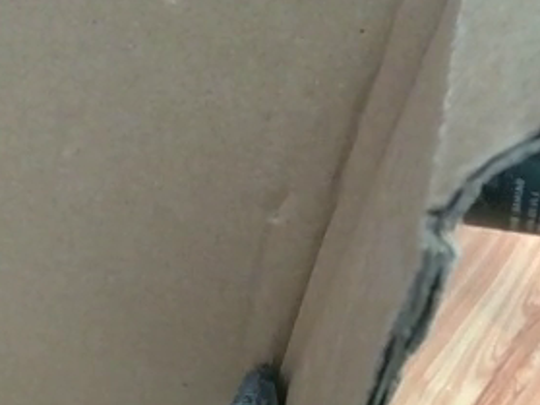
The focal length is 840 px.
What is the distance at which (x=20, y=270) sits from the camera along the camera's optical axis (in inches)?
5.93

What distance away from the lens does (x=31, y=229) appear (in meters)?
0.145

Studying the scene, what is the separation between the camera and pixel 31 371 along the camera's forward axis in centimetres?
16.3

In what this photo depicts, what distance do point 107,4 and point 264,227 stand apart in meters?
0.040

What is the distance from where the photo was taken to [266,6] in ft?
0.377

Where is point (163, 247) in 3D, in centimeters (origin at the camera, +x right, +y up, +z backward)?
(-1.7, -0.8, -13.8)

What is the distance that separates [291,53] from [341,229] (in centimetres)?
2.5

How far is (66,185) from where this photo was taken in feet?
0.455

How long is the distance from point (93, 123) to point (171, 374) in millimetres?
48

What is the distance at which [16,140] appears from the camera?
138mm

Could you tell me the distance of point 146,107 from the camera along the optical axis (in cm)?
12.8

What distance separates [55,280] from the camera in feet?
0.489

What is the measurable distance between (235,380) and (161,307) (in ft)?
0.060

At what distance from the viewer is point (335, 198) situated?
124mm

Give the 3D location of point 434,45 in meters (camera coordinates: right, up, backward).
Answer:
(0.020, 0.018, -0.101)

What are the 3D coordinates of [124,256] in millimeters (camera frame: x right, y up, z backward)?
(-24, -9, -141)
